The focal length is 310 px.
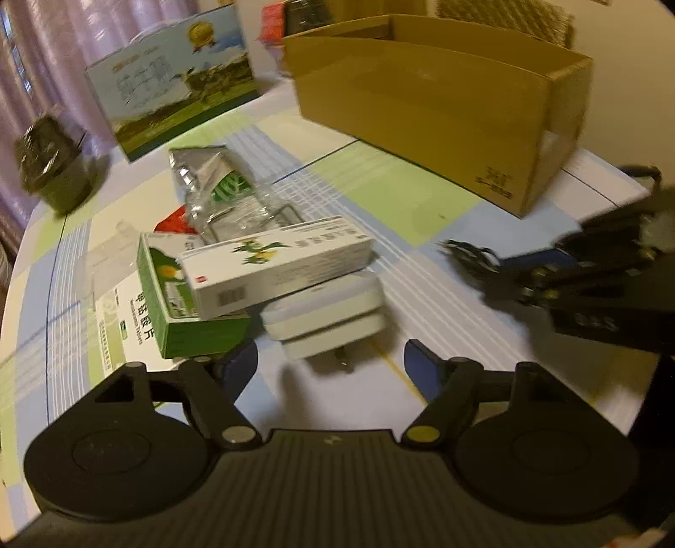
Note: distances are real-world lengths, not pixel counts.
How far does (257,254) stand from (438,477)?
0.162 m

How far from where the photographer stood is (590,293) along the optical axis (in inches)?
3.93

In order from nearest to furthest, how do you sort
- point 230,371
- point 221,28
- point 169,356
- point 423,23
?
point 230,371, point 169,356, point 423,23, point 221,28

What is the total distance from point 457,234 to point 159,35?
0.520 metres

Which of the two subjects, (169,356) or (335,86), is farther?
(335,86)

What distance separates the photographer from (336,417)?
0.168 metres

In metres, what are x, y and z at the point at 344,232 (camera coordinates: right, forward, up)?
(0.008, 0.219, 0.025)

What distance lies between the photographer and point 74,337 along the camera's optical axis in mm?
234

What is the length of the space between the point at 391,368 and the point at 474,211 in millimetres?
160

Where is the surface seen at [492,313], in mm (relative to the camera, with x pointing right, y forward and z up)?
(108, 192, -31)

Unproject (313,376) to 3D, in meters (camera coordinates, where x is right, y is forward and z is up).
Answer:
(-0.012, 0.186, -0.067)

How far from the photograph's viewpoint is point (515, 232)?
23.4 centimetres

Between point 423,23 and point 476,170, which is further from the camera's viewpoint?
point 423,23

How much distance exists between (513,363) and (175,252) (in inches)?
9.79

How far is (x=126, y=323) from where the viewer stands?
20.3cm

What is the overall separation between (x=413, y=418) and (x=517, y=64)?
431mm

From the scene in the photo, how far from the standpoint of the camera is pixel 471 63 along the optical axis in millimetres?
181

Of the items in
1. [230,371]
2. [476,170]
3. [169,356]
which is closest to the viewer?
[230,371]

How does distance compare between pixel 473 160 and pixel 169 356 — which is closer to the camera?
pixel 169 356

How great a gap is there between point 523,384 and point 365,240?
0.155m

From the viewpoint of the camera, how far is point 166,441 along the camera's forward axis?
2.06 inches

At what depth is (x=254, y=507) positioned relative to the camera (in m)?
0.040

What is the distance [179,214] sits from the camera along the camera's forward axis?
0.965ft
